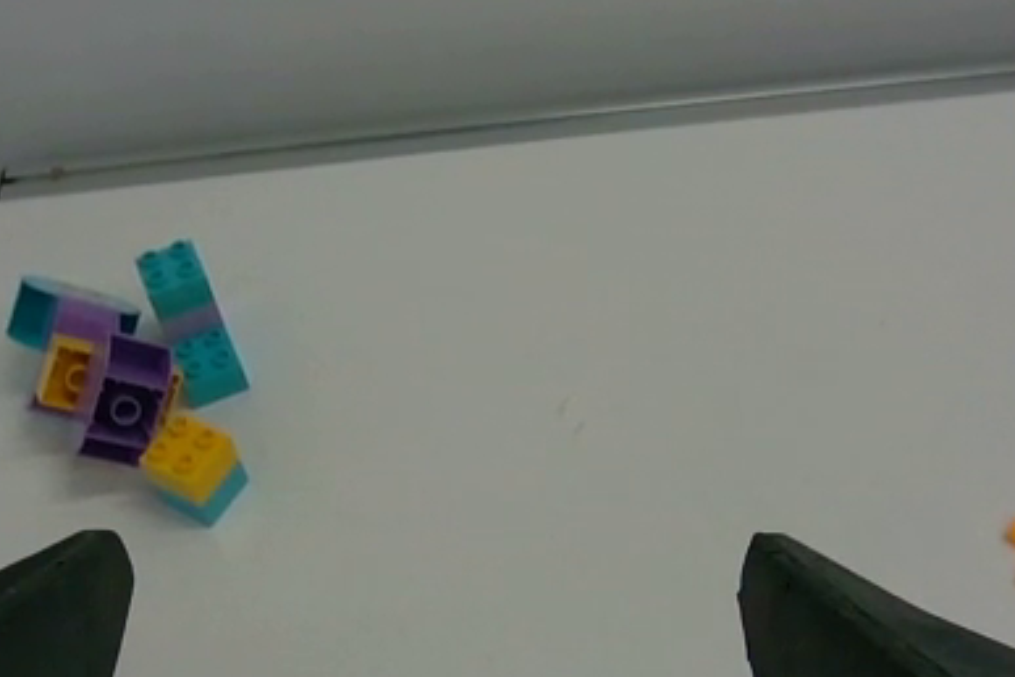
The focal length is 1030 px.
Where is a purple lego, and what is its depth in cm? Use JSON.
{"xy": [127, 387], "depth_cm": 48.1}
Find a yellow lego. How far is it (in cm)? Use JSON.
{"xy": [190, 455], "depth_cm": 47.5}
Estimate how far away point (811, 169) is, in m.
0.62
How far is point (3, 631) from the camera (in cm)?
11.2
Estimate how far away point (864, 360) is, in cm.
52.8
